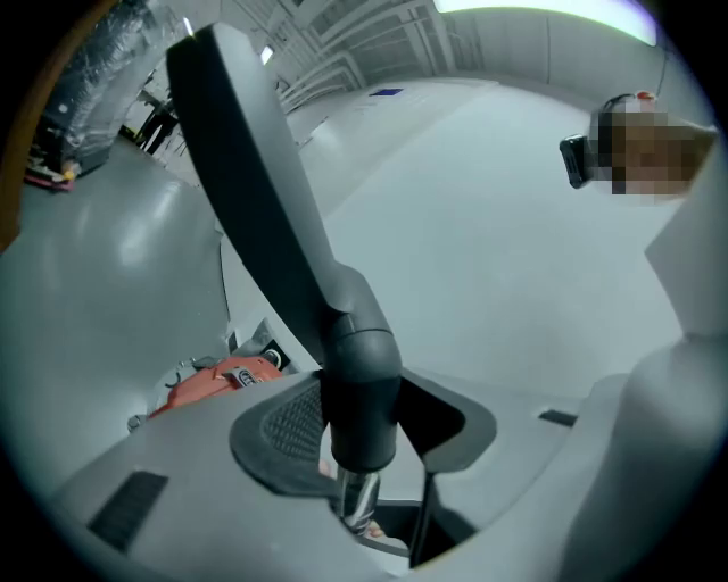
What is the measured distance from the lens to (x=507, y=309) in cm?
29.7

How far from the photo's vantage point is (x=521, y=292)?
0.29m

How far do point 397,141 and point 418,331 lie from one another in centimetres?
76.4

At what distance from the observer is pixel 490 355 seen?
0.29 metres

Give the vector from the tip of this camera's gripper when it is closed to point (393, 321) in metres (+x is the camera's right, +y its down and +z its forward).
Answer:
(0.064, 0.025, 0.293)

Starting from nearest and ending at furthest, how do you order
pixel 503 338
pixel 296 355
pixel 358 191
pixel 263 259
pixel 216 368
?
pixel 263 259 → pixel 216 368 → pixel 503 338 → pixel 296 355 → pixel 358 191

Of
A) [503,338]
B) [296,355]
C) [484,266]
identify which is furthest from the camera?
[296,355]

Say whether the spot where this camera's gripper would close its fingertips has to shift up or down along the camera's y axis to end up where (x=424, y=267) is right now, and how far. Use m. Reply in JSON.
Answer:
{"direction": "up", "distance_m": 0.104}

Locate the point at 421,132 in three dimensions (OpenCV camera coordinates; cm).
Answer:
(24.9, -66.4, 55.8)

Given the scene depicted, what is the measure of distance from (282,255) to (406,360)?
36.6cm

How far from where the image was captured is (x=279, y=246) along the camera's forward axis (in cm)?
6.9

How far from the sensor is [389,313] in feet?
1.35

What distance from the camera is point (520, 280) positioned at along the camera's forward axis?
29.8cm

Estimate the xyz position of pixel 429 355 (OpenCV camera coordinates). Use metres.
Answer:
(0.144, 0.146, 0.345)

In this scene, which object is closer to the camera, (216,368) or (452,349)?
(216,368)

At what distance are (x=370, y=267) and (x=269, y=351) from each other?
1.240 ft

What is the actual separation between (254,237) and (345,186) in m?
0.69

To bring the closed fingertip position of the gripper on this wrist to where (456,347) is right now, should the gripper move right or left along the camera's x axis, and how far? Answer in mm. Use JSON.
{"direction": "right", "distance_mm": 190}

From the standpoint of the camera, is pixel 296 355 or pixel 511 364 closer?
pixel 511 364

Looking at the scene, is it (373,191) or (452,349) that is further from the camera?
(373,191)

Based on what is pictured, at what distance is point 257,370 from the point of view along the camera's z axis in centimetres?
30.0

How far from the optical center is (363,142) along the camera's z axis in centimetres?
69.7

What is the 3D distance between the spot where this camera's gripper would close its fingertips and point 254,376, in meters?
0.30

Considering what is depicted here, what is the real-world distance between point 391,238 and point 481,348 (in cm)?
35.5

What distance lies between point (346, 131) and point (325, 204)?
64.1 centimetres

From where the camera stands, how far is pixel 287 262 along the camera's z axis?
0.07m

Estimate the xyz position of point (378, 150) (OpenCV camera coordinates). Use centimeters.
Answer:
(6.7, -59.9, 62.6)
